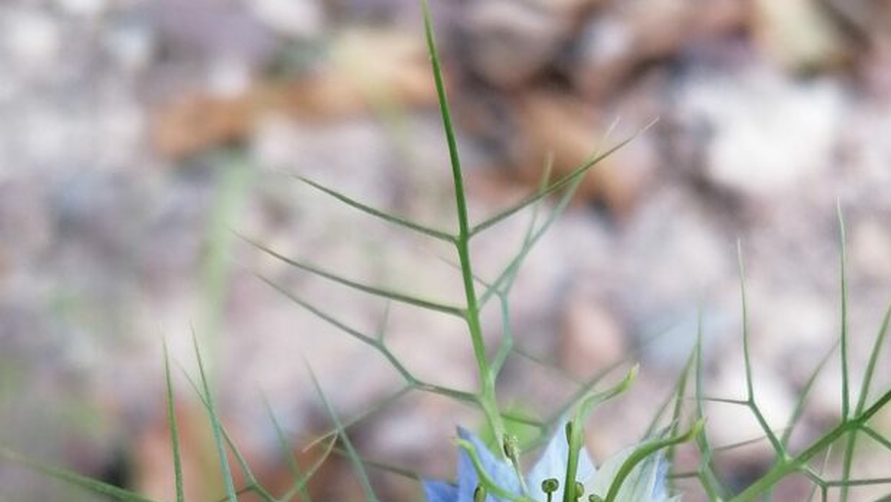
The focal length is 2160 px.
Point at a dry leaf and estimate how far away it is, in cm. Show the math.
Location: (304, 97)
Endpoints: (152, 137), (426, 56)
Span in pixels = √((426 - 152)² + (137 - 56)²) = 286 px
Real span ≈ 5.5 cm
Depth = focal length · real span / span in pixels = 2160 · 5.5 / 286 = 41.5 cm
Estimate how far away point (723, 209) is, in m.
0.405
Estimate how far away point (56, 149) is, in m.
0.407
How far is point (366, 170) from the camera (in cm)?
41.5
